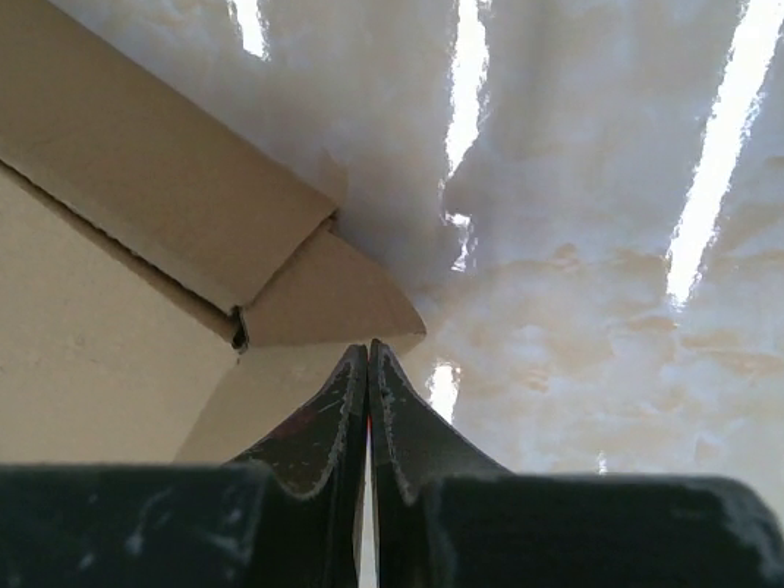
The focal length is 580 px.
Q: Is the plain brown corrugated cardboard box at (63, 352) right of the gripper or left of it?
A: Left.
